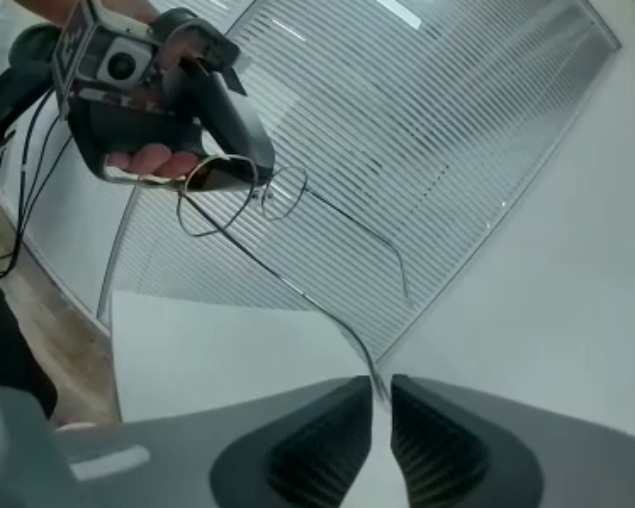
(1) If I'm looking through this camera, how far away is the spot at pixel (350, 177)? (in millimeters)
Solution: The camera is separated from the spot at pixel (350, 177) by 721 millimeters.
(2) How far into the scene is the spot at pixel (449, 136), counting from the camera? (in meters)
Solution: The distance from the camera to the spot at pixel (449, 136) is 0.644 meters.
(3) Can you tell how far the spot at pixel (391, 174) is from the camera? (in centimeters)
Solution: The spot at pixel (391, 174) sits 70.3 centimeters from the camera.
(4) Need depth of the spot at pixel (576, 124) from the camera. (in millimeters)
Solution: The spot at pixel (576, 124) has a depth from the camera of 514 millimeters.
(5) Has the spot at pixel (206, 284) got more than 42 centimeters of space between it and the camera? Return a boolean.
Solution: true
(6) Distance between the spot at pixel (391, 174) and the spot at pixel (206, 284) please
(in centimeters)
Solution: The distance of the spot at pixel (391, 174) from the spot at pixel (206, 284) is about 69.2 centimeters.
